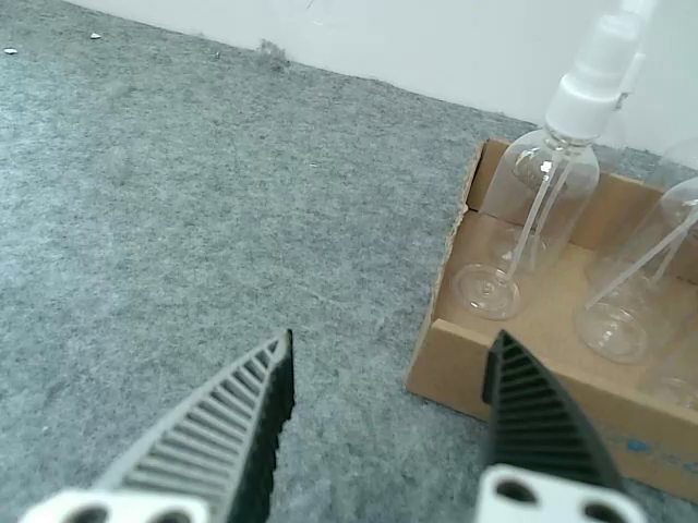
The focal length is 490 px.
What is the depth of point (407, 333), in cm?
25.1
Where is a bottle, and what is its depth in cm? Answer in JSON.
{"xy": [546, 174], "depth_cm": 20.9}
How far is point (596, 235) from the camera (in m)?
0.305
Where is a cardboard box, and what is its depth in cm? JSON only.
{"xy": [650, 435], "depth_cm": 18.5}
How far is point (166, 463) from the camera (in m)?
0.082
